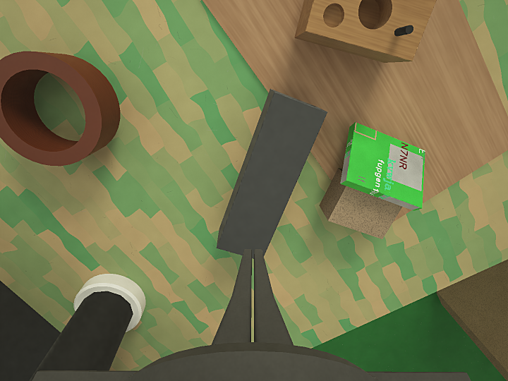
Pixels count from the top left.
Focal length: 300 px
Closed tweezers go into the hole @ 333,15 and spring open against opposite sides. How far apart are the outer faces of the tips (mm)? About 18 mm.
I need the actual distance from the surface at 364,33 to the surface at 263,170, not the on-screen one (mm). About 152 mm.
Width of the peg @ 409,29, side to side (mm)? About 6 mm.
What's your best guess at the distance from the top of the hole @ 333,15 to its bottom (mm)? About 7 mm.
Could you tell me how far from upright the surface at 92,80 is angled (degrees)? About 0 degrees.
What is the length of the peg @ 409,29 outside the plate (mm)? About 19 mm.
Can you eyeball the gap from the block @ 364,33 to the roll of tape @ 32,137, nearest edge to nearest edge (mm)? About 199 mm.
